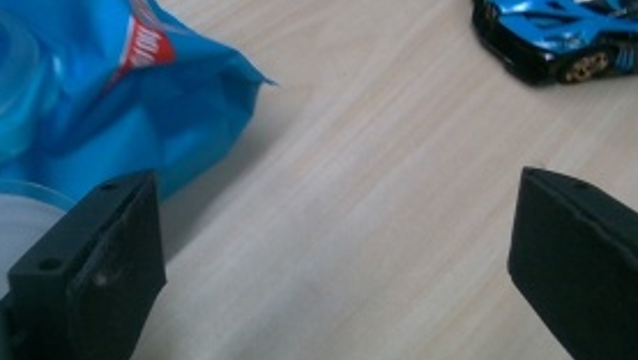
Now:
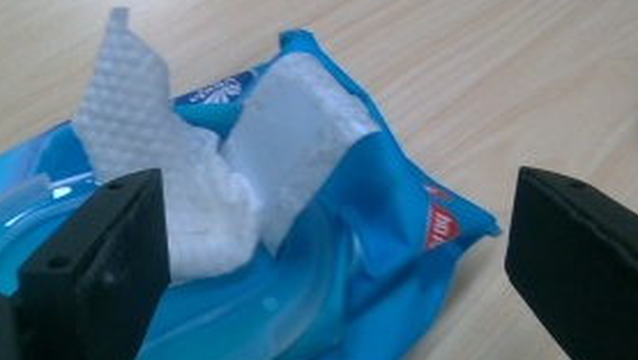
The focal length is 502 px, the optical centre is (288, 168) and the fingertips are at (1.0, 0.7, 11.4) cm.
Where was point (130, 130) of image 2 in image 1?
out of view
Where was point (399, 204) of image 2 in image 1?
[100, 20]
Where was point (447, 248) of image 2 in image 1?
[204, 93]
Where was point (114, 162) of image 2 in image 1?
out of view
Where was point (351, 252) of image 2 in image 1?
[50, 74]
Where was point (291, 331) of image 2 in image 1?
out of view
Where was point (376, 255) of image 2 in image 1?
[79, 75]
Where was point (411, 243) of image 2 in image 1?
[107, 57]
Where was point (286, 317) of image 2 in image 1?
out of view
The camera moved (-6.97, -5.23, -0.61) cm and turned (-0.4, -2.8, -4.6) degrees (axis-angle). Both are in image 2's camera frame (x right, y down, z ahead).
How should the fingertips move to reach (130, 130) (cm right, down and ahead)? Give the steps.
In image 1: out of view, so can't triangulate
Estimated depth ≈ 12.2 cm
Right of the camera = (x - centre x) * depth / focal length = (130 - 288) * 12.2 / 502 = -3.8 cm
Down from the camera = (y - centre y) * depth / focal length = (130 - 168) * 12.2 / 502 = -0.9 cm
From the fingertips = (right, down, depth) - fingertips = (-3.8, -0.9, 12.2) - (1.0, 0.7, 11.4) = (-4.8, -1.6, 0.8) cm
Would closing now pinch that exact spot? maybe
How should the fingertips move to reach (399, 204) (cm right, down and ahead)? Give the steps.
In image 1: (100, 20)
Lens distortion: small
With the camera's turn undone = (100, 20) rotated by (0.4, 2.8, 4.6) degrees = (139, 5)
Parallax in x = 139 - 399 = -260 px
Pixels from centre = 139 - 288 = -149 px
Depth = (focal length * move right - pixels from centre * move ahead) / parallax = (502 * (-6.97) - (-149) * (-0.61)) / (-260) = (-3498.94 - 90.89) / (-260) = -3589.83 / (-260) = 13.8 cm
Right of the camera = (x - centre x) * depth / focal length = (399 - 288) * 13.8 / 502 = 3.1 cm
Down from the camera = (y - centre y) * depth / focal length = (204 - 168) * 13.8 / 502 = 1.0 cm
From the fingertips = (right, down, depth) - fingertips = (3.1, 1.0, 13.8) - (1.0, 0.7, 11.4) = (2.1, 0.3, 2.4) cm
Would closing now pinch that exact spot? no
